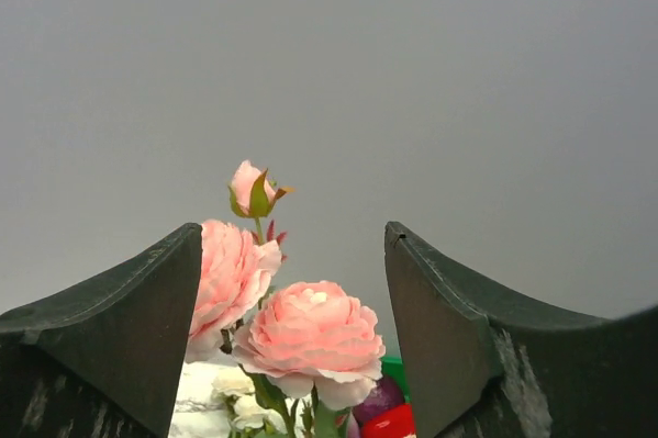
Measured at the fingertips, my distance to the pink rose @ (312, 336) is 0.081 m.
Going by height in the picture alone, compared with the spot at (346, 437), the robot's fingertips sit higher.
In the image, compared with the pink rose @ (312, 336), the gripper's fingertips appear higher.
